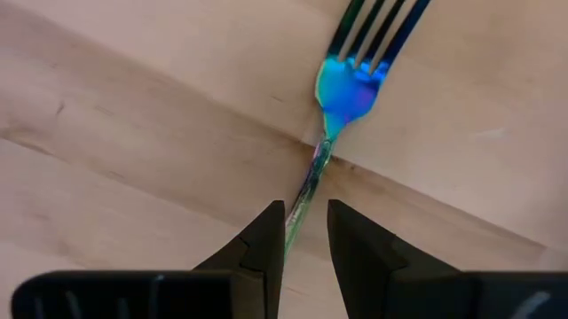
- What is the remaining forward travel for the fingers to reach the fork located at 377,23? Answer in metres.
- around 0.018 m
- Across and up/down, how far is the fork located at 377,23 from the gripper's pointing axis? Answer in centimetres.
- right: 2.4 cm; up: 6.6 cm
